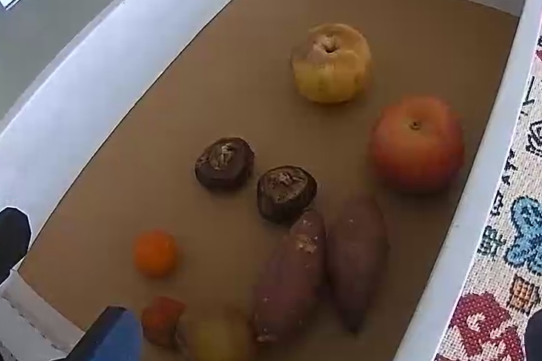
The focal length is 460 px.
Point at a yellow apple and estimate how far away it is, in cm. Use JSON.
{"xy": [330, 63], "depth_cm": 33.0}
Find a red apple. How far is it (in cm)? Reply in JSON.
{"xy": [417, 144], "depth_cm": 28.8}
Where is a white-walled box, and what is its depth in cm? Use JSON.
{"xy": [477, 217], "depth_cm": 20.6}
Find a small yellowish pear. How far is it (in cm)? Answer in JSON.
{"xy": [219, 342], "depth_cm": 23.4}
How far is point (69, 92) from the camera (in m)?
0.31
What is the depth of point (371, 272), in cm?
26.3
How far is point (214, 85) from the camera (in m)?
0.39
